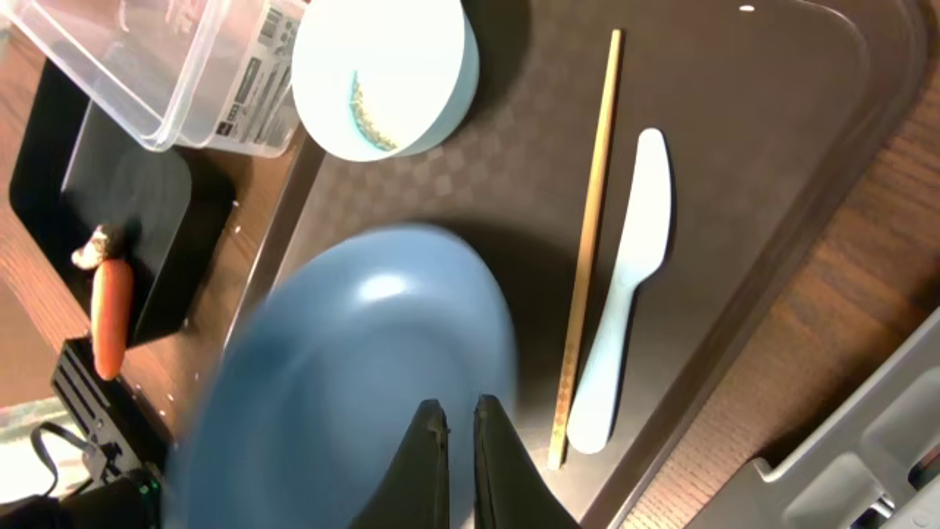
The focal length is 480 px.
EE-frame vertical error the dark brown serving tray at column 774, row 87 (millimeters) ... up: 54
tool tip to the blue plate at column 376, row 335 (millimeters) ... 216
end effector line-up move for the white bowl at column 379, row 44 (millimeters) ... left: 56 and up: 71
the dark brown serving tray at column 774, row 87 L/R of the jaws ... right
